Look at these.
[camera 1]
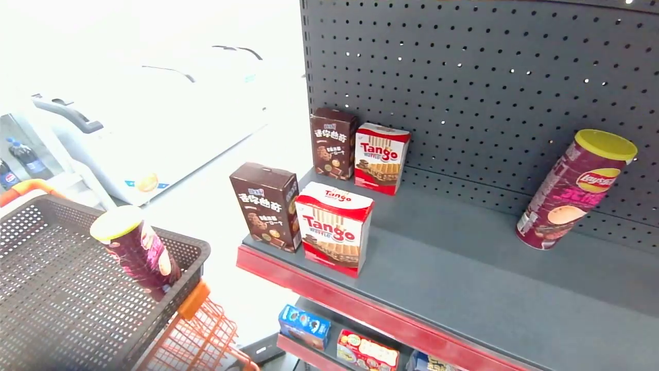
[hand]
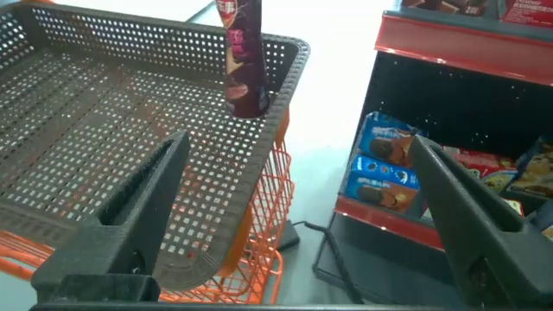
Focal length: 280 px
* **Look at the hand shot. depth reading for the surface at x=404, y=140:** 606 millimeters.
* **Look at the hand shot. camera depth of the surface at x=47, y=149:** 345 millimeters.
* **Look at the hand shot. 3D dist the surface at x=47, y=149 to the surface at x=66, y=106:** 76 millimeters.
